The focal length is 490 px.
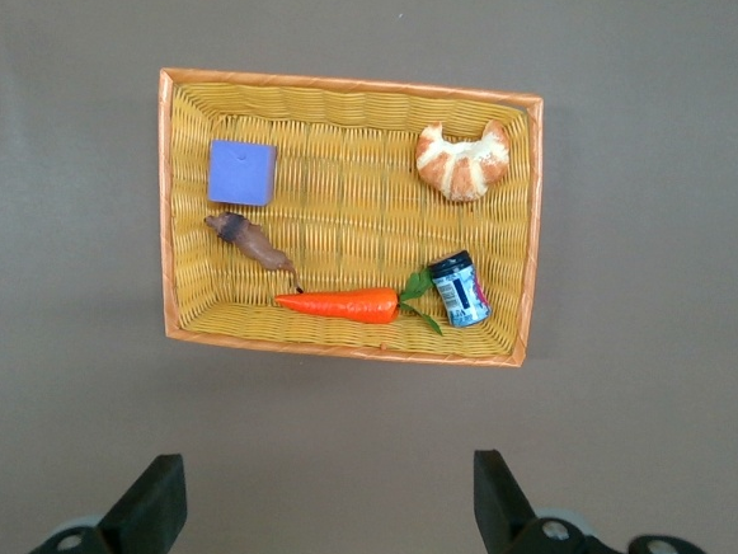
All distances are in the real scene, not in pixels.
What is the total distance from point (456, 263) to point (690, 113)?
0.320 metres

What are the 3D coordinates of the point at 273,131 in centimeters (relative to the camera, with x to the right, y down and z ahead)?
(-10.8, -16.5, 55.7)

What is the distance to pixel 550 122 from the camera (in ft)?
1.841

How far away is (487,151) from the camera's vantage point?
51.2 centimetres

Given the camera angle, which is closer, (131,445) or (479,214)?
(479,214)

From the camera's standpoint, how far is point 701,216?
1.872 ft

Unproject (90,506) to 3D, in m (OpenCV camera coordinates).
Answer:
(-0.354, 0.292, 0.613)

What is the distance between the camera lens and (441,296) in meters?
0.569

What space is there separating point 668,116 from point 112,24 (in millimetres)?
643

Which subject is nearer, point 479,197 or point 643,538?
point 643,538

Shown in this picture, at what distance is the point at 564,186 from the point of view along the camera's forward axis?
22.39 inches

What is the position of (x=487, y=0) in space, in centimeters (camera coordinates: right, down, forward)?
(13.2, -30.8, 54.8)

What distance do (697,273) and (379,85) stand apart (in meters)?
0.430

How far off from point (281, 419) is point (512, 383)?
0.285 metres

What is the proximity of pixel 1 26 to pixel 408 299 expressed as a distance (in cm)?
56.2

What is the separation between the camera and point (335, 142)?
561 mm

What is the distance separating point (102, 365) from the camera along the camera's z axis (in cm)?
59.8

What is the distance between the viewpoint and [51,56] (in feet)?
1.838

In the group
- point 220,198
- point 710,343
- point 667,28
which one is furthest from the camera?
point 710,343

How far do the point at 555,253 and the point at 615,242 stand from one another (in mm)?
71

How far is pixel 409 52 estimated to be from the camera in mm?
555

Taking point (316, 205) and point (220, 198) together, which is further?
point (316, 205)

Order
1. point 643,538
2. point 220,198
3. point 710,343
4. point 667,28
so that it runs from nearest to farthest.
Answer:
point 643,538 → point 220,198 → point 667,28 → point 710,343
